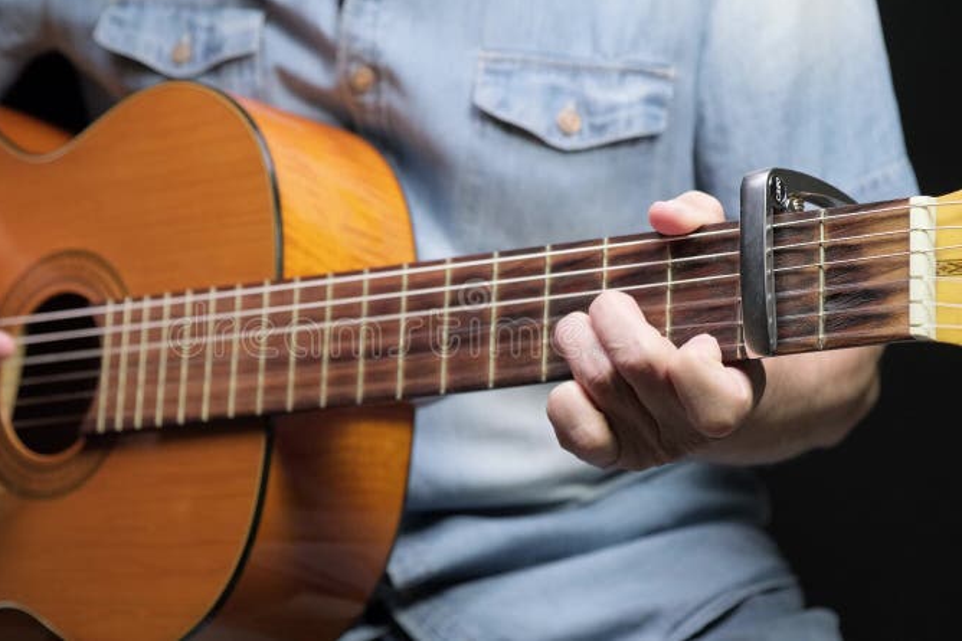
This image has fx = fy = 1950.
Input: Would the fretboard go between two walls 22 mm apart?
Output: nope
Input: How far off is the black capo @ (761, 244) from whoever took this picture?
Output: approx. 723 mm
